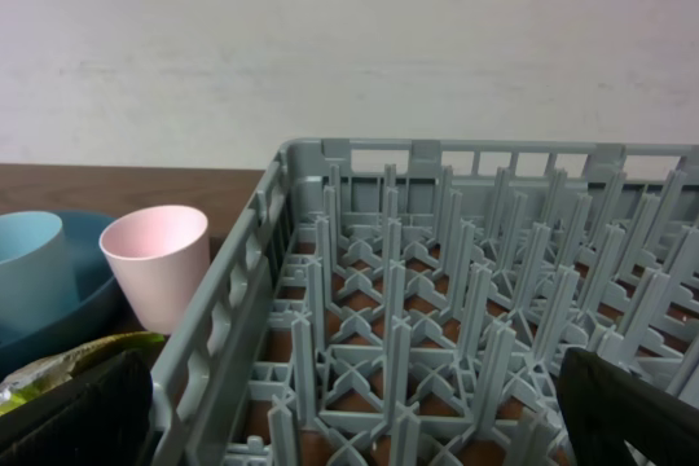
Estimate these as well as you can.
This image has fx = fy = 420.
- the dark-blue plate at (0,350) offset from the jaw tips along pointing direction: 13 cm
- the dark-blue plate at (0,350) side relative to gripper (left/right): Left
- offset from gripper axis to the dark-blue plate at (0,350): Left by 22 cm, down by 10 cm
